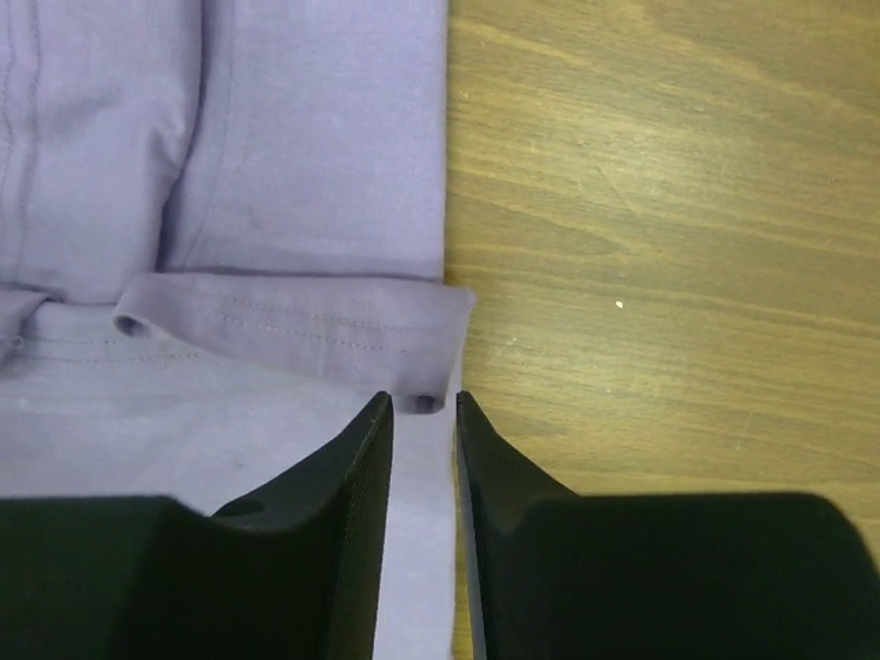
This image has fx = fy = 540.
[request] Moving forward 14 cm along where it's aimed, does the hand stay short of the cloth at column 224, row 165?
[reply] No
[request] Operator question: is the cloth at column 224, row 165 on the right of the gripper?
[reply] No
